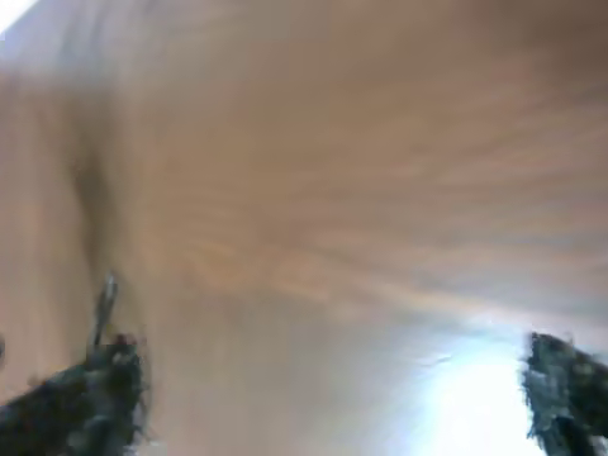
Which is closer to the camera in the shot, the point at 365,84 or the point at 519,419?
the point at 519,419

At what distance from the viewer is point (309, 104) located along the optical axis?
10.05 inches

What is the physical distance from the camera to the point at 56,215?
21.76 inches

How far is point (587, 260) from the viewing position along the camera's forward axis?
163 millimetres

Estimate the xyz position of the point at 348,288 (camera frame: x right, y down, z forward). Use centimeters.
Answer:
(2.7, 3.6, 24.6)

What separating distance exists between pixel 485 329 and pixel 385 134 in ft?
0.369

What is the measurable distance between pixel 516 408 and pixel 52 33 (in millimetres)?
617

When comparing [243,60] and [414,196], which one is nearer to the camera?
[414,196]

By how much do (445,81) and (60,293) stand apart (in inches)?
22.22

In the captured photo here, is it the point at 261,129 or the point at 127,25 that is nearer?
the point at 261,129

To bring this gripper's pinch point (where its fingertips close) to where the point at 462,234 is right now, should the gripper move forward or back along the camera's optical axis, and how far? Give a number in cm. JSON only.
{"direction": "forward", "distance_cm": 10.2}

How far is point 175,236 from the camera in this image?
0.368 metres

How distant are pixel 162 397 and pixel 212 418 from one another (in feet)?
0.260

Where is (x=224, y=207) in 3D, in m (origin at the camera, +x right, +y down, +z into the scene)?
(-0.060, -0.016, 0.319)

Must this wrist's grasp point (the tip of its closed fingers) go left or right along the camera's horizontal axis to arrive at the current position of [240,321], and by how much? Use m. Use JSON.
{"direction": "left", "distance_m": 0.053}

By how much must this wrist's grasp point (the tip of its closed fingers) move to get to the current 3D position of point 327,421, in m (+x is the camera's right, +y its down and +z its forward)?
(0.011, 0.090, 0.170)

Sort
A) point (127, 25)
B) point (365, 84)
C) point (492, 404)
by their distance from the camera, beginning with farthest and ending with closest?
point (127, 25) > point (365, 84) > point (492, 404)

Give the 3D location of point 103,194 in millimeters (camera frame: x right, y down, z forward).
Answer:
(-218, -37, 457)

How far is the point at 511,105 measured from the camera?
17.8 centimetres

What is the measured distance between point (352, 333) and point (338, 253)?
0.049 m

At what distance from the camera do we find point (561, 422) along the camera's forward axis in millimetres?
78

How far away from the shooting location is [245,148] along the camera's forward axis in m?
0.298

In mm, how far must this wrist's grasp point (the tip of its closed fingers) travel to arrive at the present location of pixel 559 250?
131

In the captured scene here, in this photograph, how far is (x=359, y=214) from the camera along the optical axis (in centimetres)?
23.7

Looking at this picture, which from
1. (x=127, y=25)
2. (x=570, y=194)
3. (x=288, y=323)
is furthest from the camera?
(x=127, y=25)

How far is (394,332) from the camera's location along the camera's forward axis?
0.227 metres

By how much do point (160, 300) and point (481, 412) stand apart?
29.6 cm
